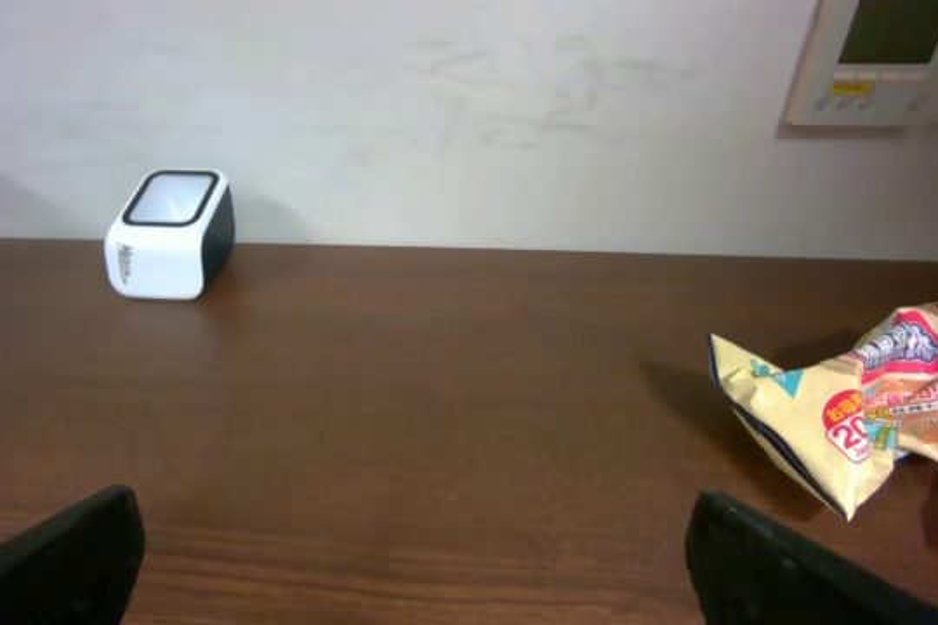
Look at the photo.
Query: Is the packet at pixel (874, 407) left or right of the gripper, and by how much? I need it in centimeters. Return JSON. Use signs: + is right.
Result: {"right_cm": 26.1}
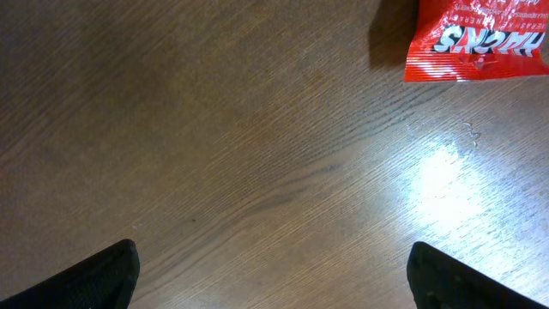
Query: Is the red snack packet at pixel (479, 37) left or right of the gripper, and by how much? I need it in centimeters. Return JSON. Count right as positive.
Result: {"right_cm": 14.7}
